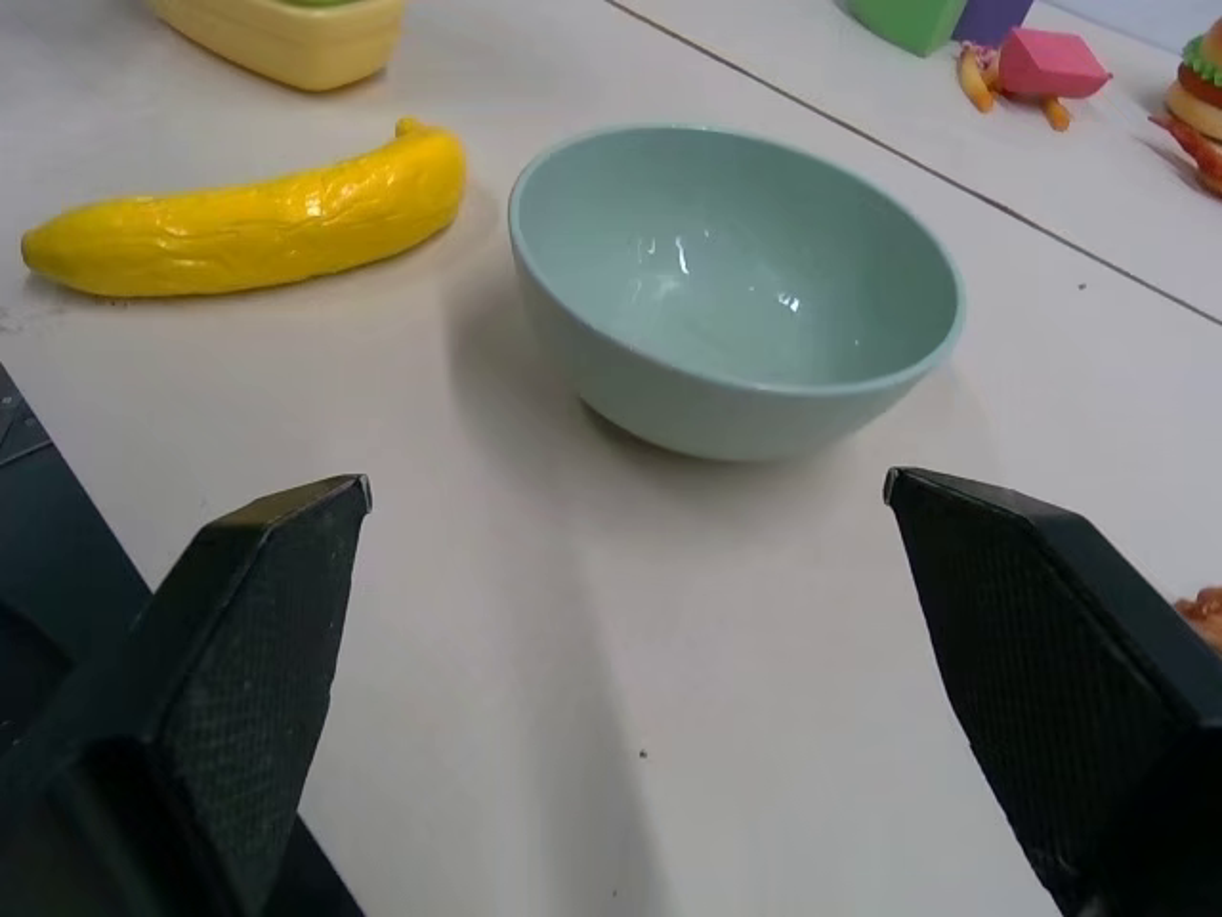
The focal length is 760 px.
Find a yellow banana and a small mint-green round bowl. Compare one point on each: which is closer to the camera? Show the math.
Yellow banana: pixel (247, 209), depth ≈ 22.8 cm
Small mint-green round bowl: pixel (736, 287), depth ≈ 26.6 cm
Comparison: 22.8 < 26.6
Closer: yellow banana
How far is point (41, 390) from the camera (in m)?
0.206
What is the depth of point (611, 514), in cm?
21.4
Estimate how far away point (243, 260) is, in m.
0.230
